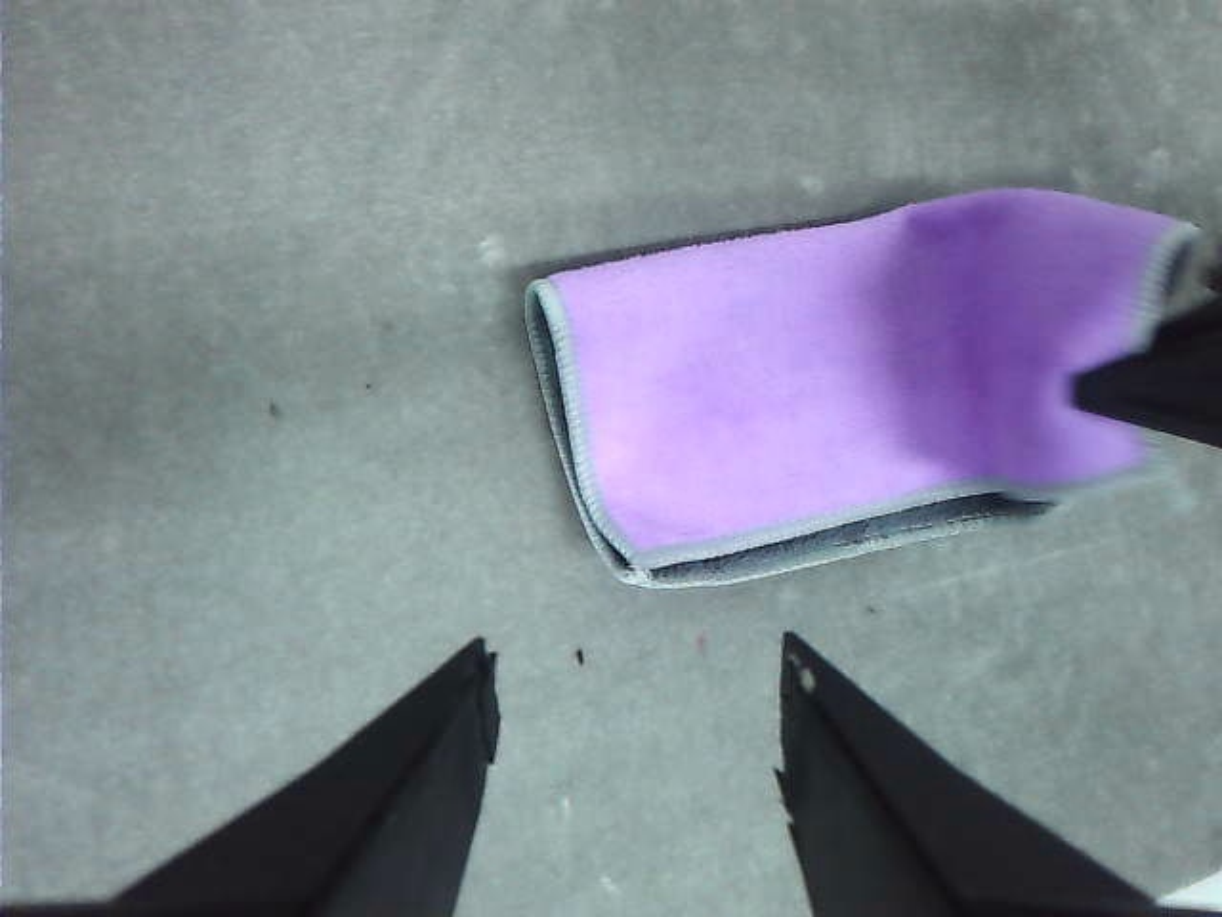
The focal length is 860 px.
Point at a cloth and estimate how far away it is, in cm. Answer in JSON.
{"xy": [774, 402], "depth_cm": 30.8}
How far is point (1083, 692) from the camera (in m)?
0.359
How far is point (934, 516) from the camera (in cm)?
33.2
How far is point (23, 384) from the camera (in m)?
0.248
